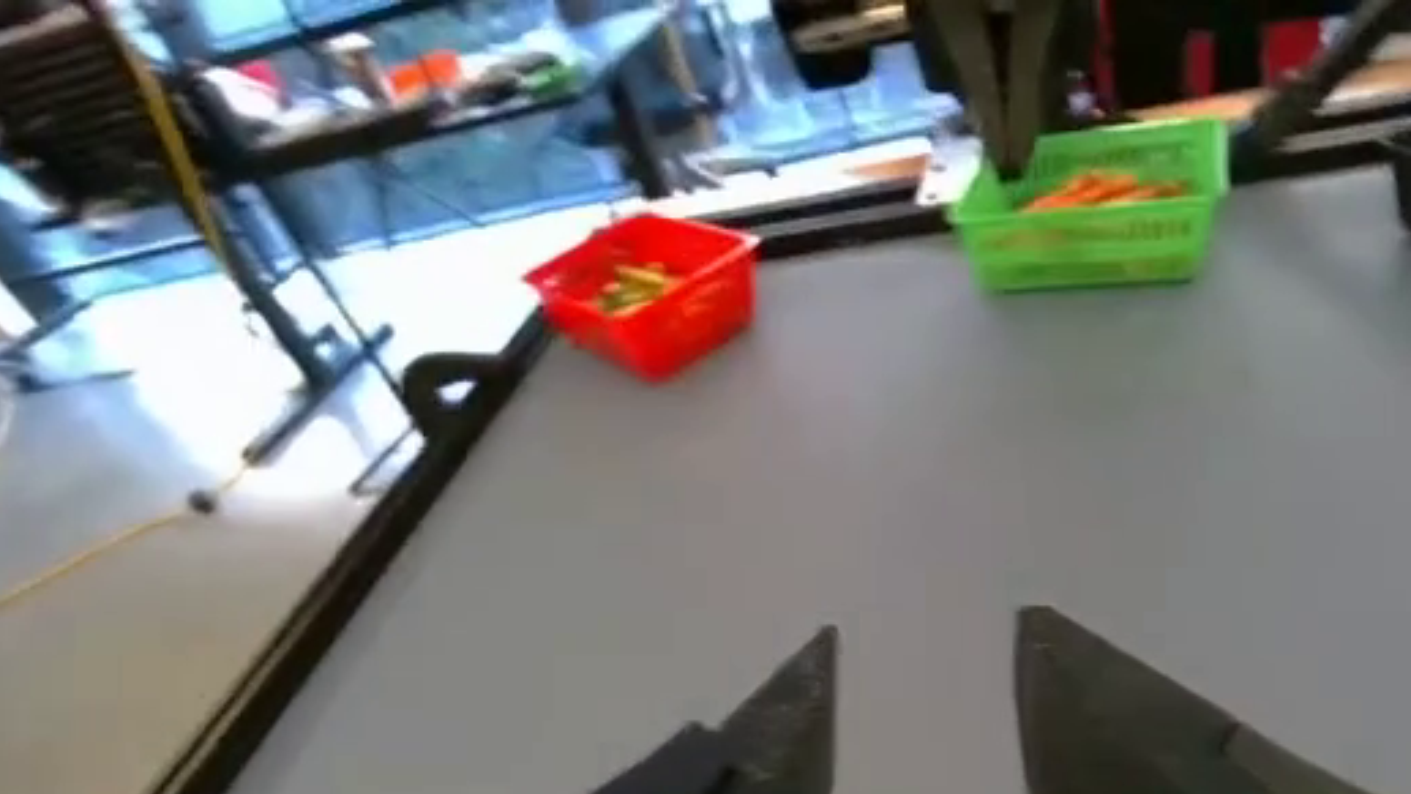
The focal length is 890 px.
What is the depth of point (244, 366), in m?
3.16
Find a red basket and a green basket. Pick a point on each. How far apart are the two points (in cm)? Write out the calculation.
Red basket: pixel (661, 336), depth ≈ 56.1 cm
Green basket: pixel (1109, 244), depth ≈ 51.1 cm
Offset in the image plane ≈ 27.2 cm
Depth offset = 56.1 - 51.1 = 5.0 cm
Distance = sqrt(offset in the image plane^2 + depth offset^2) = sqrt(27.2^2 + 5.0^2) = 27.7 cm
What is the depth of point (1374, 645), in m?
0.31
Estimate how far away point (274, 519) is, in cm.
228.7
